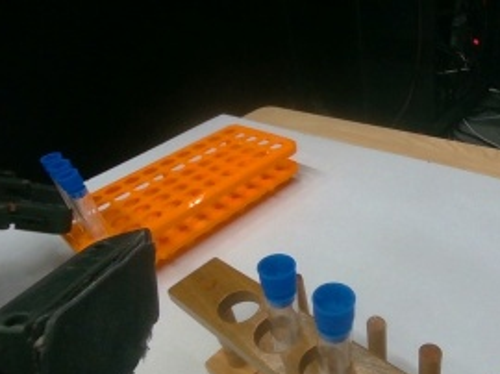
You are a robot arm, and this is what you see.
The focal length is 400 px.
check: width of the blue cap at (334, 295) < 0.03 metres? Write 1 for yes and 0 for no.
1

